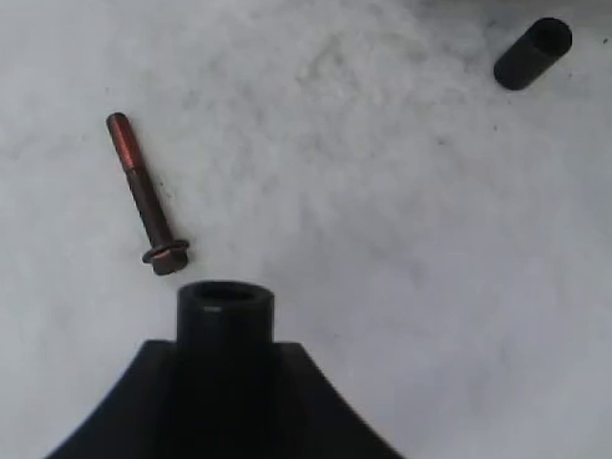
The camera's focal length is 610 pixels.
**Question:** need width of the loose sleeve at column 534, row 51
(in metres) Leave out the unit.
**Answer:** 0.017

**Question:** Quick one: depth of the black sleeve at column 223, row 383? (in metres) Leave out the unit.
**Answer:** 0.103

